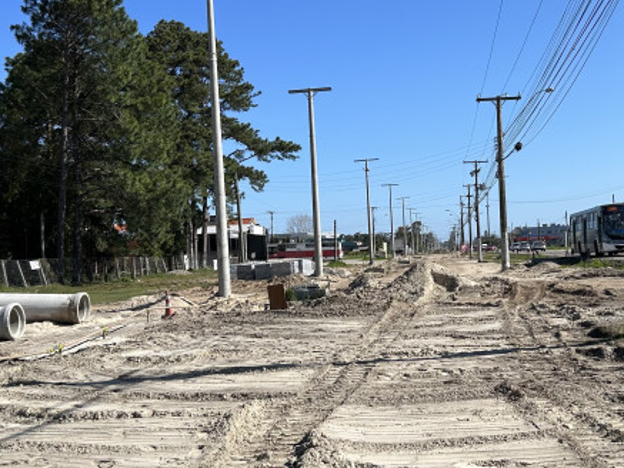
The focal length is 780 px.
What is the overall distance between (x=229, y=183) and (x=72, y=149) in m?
14.4

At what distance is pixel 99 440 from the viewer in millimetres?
7233

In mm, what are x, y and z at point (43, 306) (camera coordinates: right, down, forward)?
(-6192, 1689, 18823)

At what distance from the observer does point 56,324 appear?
19094 mm

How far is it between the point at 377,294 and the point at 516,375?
13.5 meters

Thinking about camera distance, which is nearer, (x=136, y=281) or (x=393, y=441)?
(x=393, y=441)

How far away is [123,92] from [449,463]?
38.5 meters

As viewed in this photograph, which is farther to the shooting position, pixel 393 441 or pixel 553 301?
pixel 553 301

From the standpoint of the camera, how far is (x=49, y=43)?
39.5m

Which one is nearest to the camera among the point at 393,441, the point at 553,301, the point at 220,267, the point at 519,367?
the point at 393,441

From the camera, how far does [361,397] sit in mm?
8490

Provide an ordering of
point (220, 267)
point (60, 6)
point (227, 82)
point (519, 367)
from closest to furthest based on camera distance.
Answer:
point (519, 367), point (220, 267), point (60, 6), point (227, 82)

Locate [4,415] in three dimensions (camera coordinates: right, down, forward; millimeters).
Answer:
(-3221, 1932, 8586)

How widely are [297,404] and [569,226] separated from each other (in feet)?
172

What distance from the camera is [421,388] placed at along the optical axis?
8.76 metres

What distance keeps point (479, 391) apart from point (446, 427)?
1.65m

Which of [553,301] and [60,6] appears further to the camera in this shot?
[60,6]

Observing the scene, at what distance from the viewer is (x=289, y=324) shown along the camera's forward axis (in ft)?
55.3

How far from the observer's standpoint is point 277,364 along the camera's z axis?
444 inches

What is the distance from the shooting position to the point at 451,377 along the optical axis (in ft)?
30.8

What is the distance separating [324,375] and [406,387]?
151cm

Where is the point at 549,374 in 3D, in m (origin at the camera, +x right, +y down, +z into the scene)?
(2.86, 1.70, 9.11)

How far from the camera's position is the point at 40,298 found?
62.6ft
